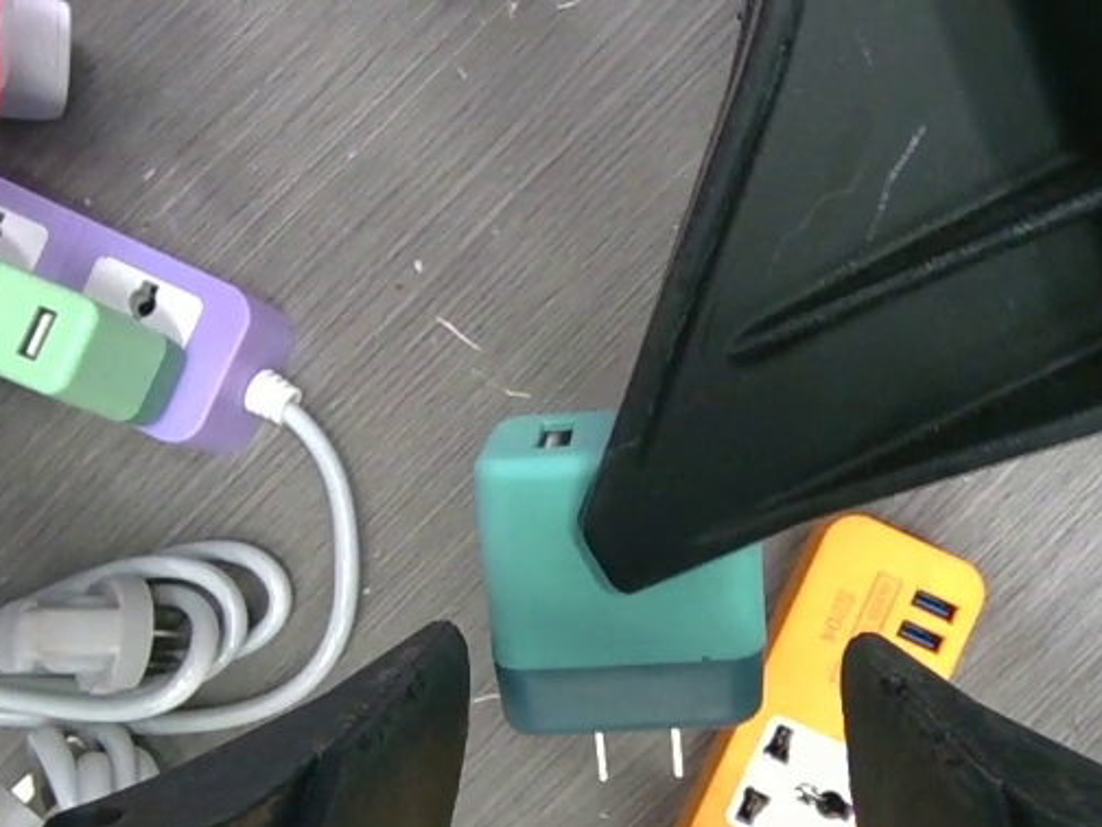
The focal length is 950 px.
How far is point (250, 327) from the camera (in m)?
0.268
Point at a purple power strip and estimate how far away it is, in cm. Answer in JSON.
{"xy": [232, 333], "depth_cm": 26.5}
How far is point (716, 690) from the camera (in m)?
0.139
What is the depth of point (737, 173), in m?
0.103
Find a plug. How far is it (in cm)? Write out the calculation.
Location: (27, 329)
Endpoints: (30, 387), (71, 291)
Apparent span = sqrt((71 - 30)^2 + (387 - 291)^2) = 104 px
Real span: about 2.5 cm
Depth = focal length * real span / apparent span = 950 * 2.5 / 104 = 22.8 cm
